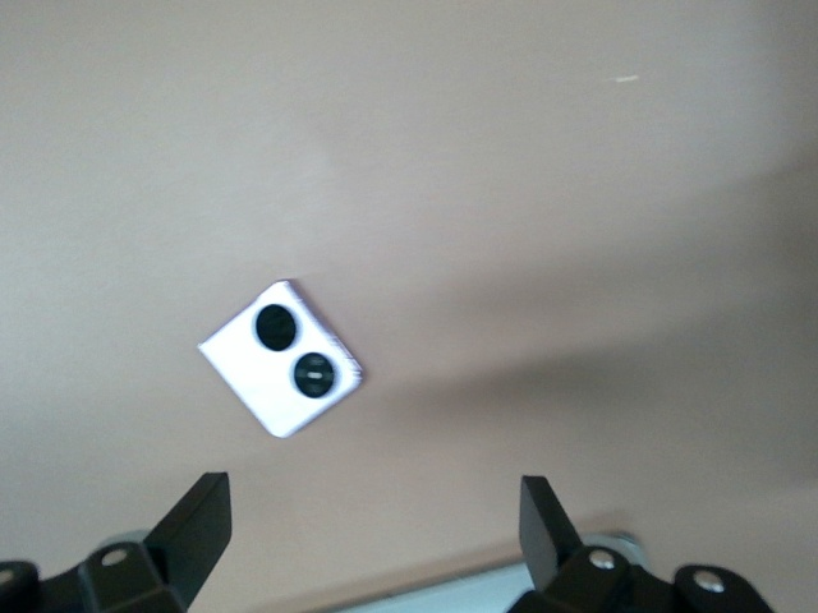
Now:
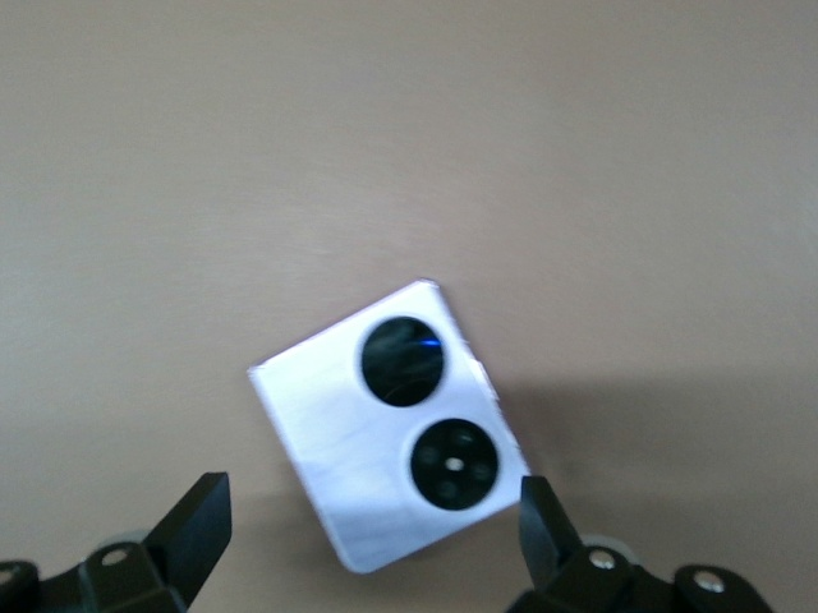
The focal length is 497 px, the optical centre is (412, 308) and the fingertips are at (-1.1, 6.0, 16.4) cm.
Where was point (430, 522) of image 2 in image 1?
[309, 406]
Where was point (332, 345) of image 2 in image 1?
[236, 326]
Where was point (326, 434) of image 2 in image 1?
[248, 372]
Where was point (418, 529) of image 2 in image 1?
[305, 410]
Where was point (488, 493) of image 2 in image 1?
[333, 385]
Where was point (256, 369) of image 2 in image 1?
[202, 345]
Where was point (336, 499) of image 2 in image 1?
[259, 405]
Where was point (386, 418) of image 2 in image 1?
[276, 357]
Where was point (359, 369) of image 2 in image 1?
[256, 335]
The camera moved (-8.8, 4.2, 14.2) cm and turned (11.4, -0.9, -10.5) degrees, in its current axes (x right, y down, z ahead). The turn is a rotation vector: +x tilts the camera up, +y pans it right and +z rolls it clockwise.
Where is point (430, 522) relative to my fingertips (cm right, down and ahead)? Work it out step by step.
Same point in image 1: (309, 406)
Lens distortion: small
Corrected for the turn = (309, 406) rotated by (-11.4, 0.9, 10.5) degrees = (285, 492)
Shift in x = 285 − 430 = -145 px
Pixels from centre = 285 − 412 = -127 px
Depth = (focal length × move right − pixels from centre × move ahead) ÷ shift = (497 × (-8.8) − (-127) × 14.2) ÷ (-145) = (-4373.6 − (-1803.4)) ÷ (-145) = -2570.2 ÷ (-145) = 17.7 cm
Right of the camera = (x − centre x) × depth ÷ focal length = (430 − 412) × 17.7 ÷ 497 = 0.6 cm
Down from the camera = (y − centre y) × depth ÷ focal length = (522 − 308) × 17.7 ÷ 497 = 7.6 cm
Offset = (right, down, depth) − fingertips = (0.6, 7.6, 17.7) − (-1.1, 6.0, 16.4) = (1.7, 1.6, 1.3) cm
If I closed now, would that point be between the fingertips? no
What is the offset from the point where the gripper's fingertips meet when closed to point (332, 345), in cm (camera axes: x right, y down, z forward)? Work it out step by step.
Same point in image 1: (236, 326)
Lens distortion: small
Corrected for the turn = (236, 326) rotated by (-11.4, 0.9, 10.5) degrees = (232, 393)
Shift in x = 232 − 332 = -100 px
Pixels from centre = 232 − 412 = -180 px
Depth = (focal length × move right − pixels from centre × move ahead) ÷ shift = (497 × (-8.8) − (-180) × 14.2) ÷ (-100) = (-4373.6 − (-2556)) ÷ (-100) = -1817.6 ÷ (-100) = 18.2 cm
Right of the camera = (x − centre x) × depth ÷ focal length = (332 − 412) × 18.2 ÷ 497 = -2.9 cm
Down from the camera = (y − centre y) × depth ÷ focal length = (345 − 308) × 18.2 ÷ 497 = 1.4 cm
Offset = (right, down, depth) − fingertips = (-2.9, 1.4, 18.2) − (-1.1, 6.0, 16.4) = (-1.8, -4.6, 1.8) cm
If I closed now, would that point be between the fingertips? no
